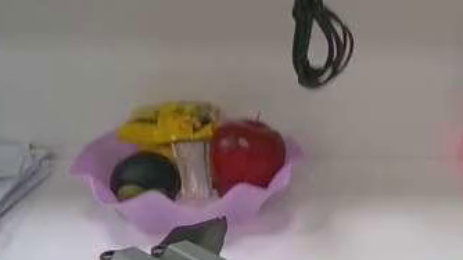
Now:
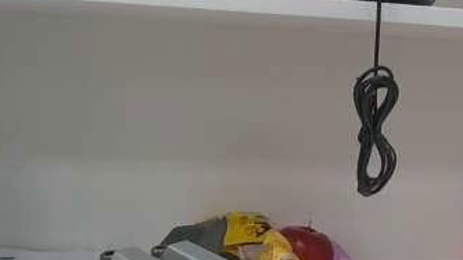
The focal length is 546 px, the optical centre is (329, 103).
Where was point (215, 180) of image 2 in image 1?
[151, 63]
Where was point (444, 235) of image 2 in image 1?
[427, 127]
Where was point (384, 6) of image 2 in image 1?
out of view
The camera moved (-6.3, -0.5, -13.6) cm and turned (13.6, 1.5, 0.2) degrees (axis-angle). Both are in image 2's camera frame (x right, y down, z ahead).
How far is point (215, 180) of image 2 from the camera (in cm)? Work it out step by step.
In image 1: (151, 63)
Lens distortion: small
With the camera's turn undone = (151, 63) rotated by (-13.6, -1.5, -0.2) degrees = (133, 194)
Disparity in x = 133 - 215 = -82 px
Pixels from centre = 133 - 329 = -196 px
Depth = (focal length · move right - pixels from centre · move ahead) / disparity = (546 · (-6.3) - (-196) · (-13.6)) / (-82) = (-3439.8 - 2665.6) / (-82) = -6105.4 / (-82) = 74.5 cm
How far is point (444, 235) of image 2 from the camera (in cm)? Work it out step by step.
In image 1: (427, 127)
Lens distortion: small
With the camera's turn undone = (427, 127) rotated by (-13.6, -1.5, -0.2) degrees = (416, 260)
Disparity in x = 416 - 444 = -28 px
Pixels from centre = 416 - 329 = 87 px
Depth = (focal length · move right - pixels from centre · move ahead) / disparity = (546 · (-6.3) - 87 · (-13.6)) / (-28) = (-3439.8 - (-1183.2)) / (-28) = -2256.6 / (-28) = 80.6 cm
